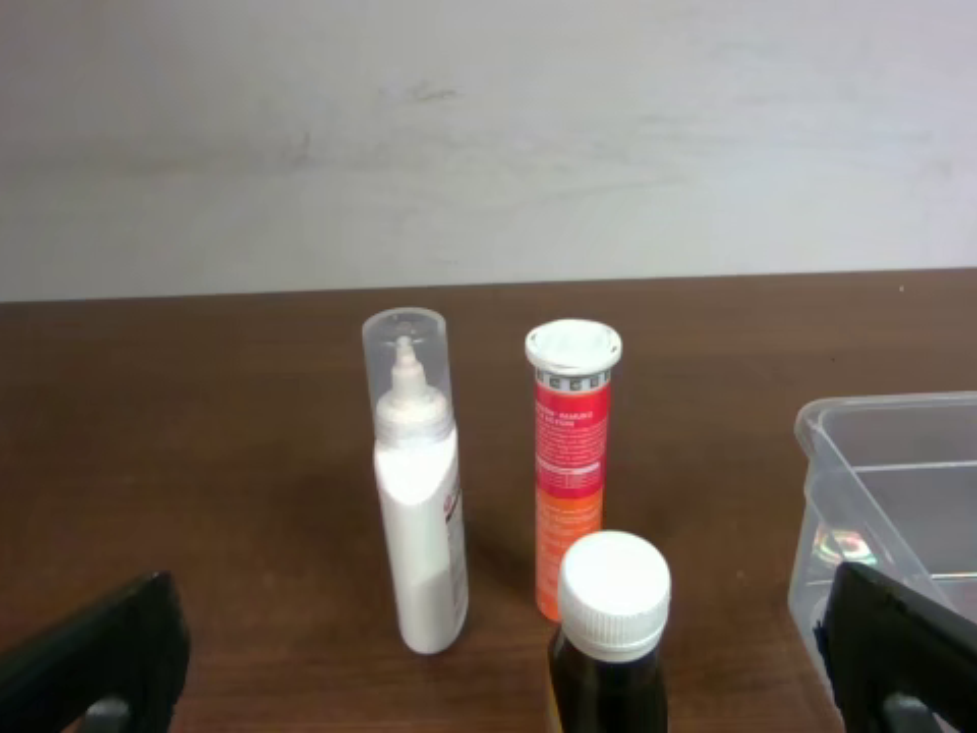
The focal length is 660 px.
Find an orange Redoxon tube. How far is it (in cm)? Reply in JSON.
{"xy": [575, 347], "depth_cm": 23.5}
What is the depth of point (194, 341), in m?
0.545
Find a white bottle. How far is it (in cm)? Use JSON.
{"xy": [416, 448], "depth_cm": 24.4}
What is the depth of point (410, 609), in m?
0.269
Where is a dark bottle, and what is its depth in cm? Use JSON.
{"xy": [615, 579], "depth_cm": 17.5}
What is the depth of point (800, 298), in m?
0.583
